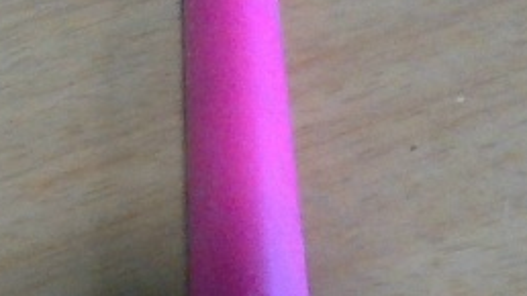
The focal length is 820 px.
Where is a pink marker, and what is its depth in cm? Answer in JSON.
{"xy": [250, 292], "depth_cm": 9.8}
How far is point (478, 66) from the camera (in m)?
0.13
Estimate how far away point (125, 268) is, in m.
0.12
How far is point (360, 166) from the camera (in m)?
0.12
